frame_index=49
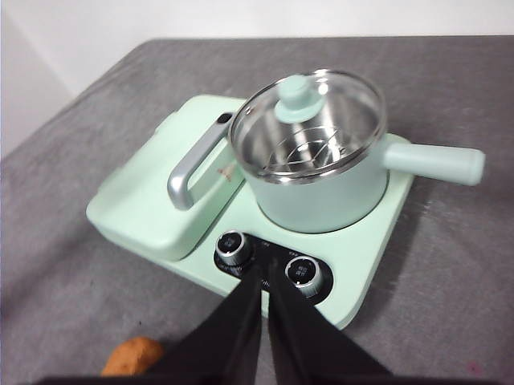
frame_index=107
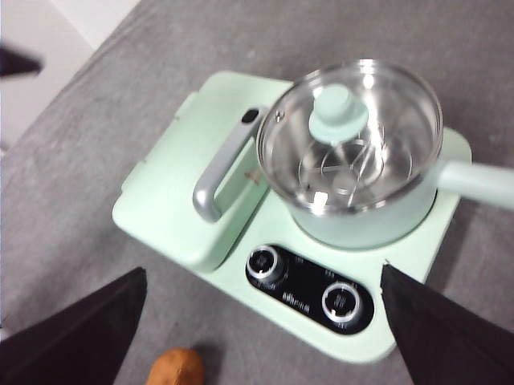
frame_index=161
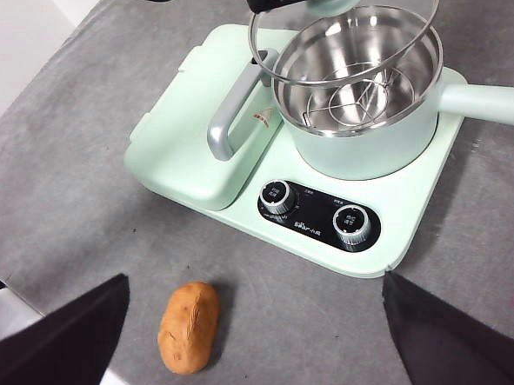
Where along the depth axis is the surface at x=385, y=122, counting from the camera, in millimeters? 328 millimetres.
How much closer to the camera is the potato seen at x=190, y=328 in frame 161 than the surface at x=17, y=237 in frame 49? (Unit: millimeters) 207 millimetres.
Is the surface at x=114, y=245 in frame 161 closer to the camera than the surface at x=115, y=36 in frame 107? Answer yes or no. Yes.
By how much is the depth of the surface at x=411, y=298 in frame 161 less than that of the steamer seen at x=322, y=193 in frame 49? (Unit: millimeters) 227 millimetres.
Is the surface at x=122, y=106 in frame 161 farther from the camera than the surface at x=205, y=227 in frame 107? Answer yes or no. Yes.
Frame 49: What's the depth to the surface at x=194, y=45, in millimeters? 914 millimetres.
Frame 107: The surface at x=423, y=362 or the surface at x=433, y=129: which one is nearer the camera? The surface at x=423, y=362.
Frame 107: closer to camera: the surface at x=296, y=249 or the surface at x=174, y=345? The surface at x=296, y=249.
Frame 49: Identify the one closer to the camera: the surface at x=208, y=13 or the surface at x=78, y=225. The surface at x=78, y=225.
